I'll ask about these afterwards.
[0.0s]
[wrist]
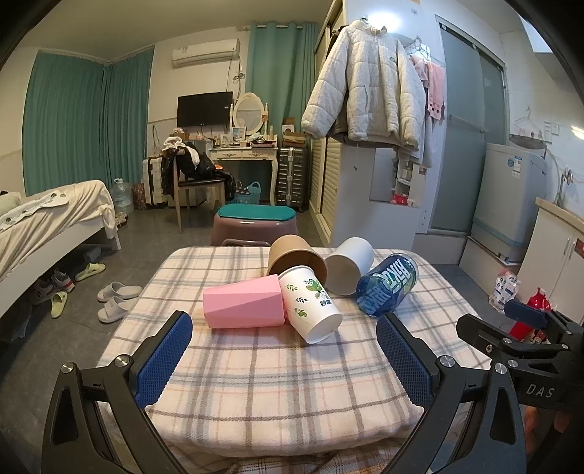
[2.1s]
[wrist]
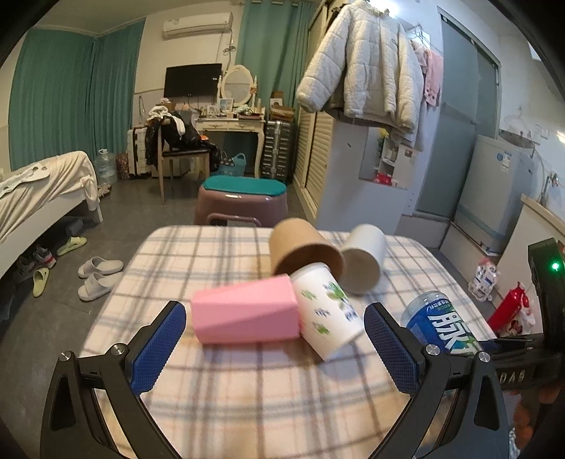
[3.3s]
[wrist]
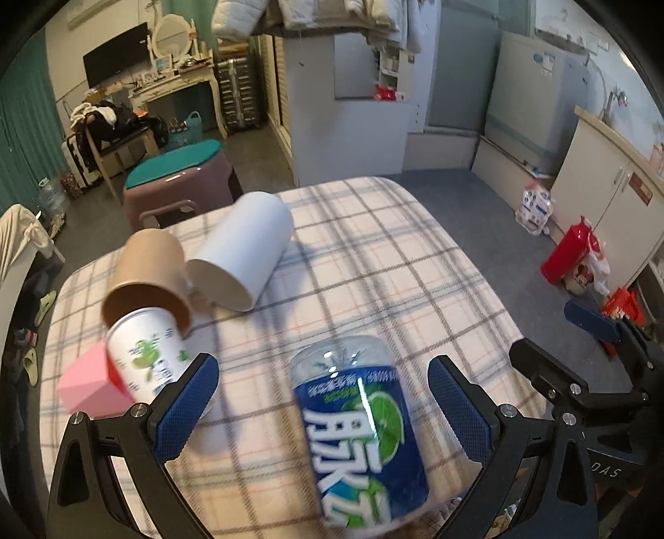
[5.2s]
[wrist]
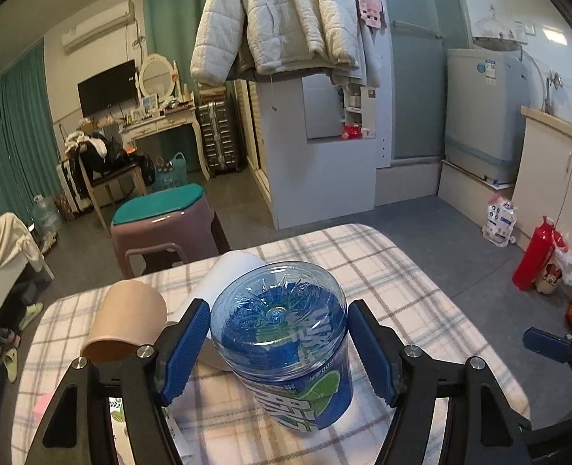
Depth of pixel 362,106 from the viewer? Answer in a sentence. From where the picture was taken, pixel 362,106 is about 1.156 m away.
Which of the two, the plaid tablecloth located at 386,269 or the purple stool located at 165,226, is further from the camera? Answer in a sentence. Of the plaid tablecloth located at 386,269 and the purple stool located at 165,226, the one farther from the camera is the purple stool.
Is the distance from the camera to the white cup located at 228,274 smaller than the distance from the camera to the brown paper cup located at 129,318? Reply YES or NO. NO
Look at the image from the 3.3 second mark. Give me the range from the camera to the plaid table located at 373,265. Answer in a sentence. The distance between the lens and the plaid table located at 373,265 is 0.261 m.
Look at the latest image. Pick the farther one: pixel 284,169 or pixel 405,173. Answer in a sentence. Checking pixel 284,169 against pixel 405,173, the farther from the camera turns out to be pixel 405,173.
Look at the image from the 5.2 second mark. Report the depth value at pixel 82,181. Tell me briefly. The image puts pixel 82,181 at a depth of 1.247 m.
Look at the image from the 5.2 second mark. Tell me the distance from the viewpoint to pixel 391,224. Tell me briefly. Pixel 391,224 appears at a camera distance of 1.281 m.
